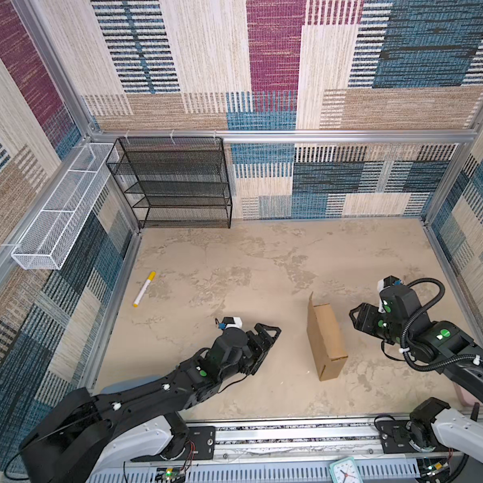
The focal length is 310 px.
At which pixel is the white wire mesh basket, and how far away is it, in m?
(49, 240), 0.718 m
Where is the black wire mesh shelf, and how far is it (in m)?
(170, 182), 1.126 m
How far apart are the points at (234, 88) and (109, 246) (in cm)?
67.6
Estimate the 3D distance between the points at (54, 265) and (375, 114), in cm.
95.9
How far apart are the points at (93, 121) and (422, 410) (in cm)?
118.2
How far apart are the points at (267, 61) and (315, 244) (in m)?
0.620
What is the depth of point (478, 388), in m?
0.494
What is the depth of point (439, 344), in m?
0.532
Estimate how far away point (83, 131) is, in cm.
92.5
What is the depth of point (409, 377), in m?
0.851
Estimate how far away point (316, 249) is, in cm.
115.7
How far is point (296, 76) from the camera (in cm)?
85.2
